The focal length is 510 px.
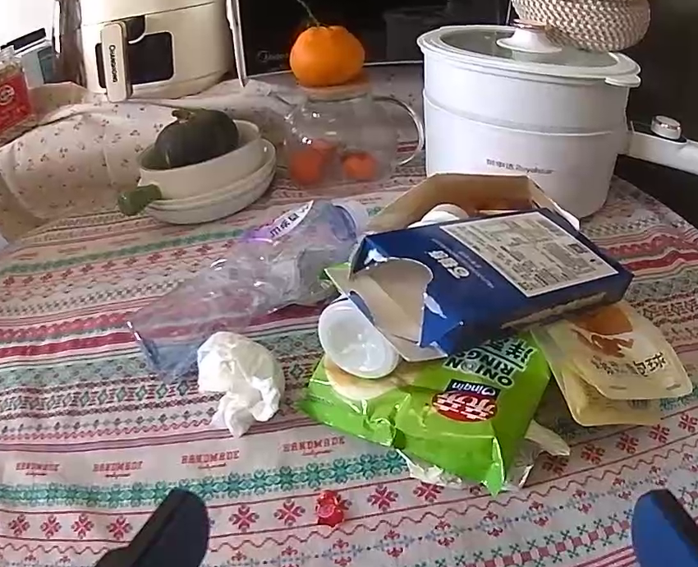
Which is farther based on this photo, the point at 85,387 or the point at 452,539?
the point at 85,387

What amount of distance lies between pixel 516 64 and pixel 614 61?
15.3cm

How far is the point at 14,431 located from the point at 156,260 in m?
0.235

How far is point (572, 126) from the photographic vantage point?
41.9cm

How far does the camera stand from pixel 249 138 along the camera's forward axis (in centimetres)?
59.3

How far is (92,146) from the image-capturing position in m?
0.646

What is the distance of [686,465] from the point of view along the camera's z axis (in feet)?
0.875

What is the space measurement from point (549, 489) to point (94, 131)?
0.718m

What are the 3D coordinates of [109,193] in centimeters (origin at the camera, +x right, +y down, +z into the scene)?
(-34.6, -13.7, 66.5)

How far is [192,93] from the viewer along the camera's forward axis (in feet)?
2.314

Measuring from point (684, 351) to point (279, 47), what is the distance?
1.842 ft

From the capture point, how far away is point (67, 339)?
0.419 m

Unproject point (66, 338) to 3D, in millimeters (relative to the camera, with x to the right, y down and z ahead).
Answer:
(-268, 41, 421)

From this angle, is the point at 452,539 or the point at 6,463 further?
the point at 6,463

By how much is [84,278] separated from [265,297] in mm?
235

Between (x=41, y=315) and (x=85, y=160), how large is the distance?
0.293 m

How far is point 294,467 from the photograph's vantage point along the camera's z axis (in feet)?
0.994

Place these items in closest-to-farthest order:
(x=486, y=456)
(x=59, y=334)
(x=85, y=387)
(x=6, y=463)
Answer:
1. (x=486, y=456)
2. (x=6, y=463)
3. (x=85, y=387)
4. (x=59, y=334)

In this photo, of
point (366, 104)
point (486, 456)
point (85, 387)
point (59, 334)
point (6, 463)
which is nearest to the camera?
point (486, 456)

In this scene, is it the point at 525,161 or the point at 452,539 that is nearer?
the point at 452,539

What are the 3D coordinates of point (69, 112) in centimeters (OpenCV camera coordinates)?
(-43.7, -27.4, 66.7)

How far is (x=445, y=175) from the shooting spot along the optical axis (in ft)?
1.224

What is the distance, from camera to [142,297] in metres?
0.460
